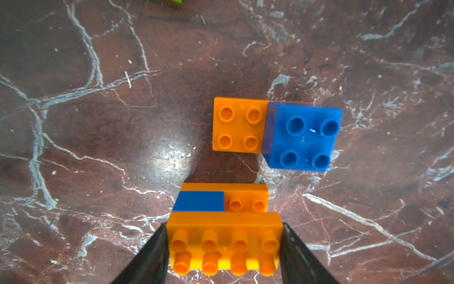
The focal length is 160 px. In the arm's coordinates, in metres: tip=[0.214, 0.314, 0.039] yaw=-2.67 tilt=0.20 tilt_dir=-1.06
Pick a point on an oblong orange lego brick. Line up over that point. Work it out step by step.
Oblong orange lego brick: pixel (245, 196)
Going straight down, the gripper lands at: (224, 230)
Offset right in the image ≈ 0.014 m
Offset up in the image ≈ 0.008 m
Image right, in the arm's axes = (cos(yaw), sin(yaw)) = (cos(-2.67), sin(-2.67)) = (-0.891, -0.454)
Image up, in the arm's axes = (-sin(yaw), cos(yaw)) = (0.454, -0.891)
Move = offset right × image right + offset up × image up = 0.014 × (-0.891, -0.454) + 0.008 × (0.454, -0.891) = (-0.009, -0.013) m
Target = tip + move = (0.214, 0.314) + (-0.009, -0.013) = (0.205, 0.301) m
Distance to move = √((-0.009)² + (-0.013)²) = 0.016 m
Lined up already (within 0.02 m)? 0.016 < 0.02, so yes
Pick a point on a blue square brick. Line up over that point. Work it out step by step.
Blue square brick: pixel (193, 201)
Going straight down, the gripper lands at: (224, 230)
Offset right in the image ≈ -0.020 m
Offset up in the image ≈ 0.011 m
Image right, in the arm's axes = (cos(yaw), sin(yaw)) = (cos(-2.67), sin(-2.67)) = (-0.891, -0.454)
Image up, in the arm's axes = (-sin(yaw), cos(yaw)) = (0.454, -0.891)
Move = offset right × image right + offset up × image up = -0.020 × (-0.891, -0.454) + 0.011 × (0.454, -0.891) = (0.023, -0.001) m
Target = tip + move = (0.214, 0.314) + (0.023, -0.001) = (0.237, 0.313) m
Distance to move = √(0.023² + (-0.001)²) = 0.023 m
Lined up already (within 0.02 m)? 0.023 ≥ 0.02, so no
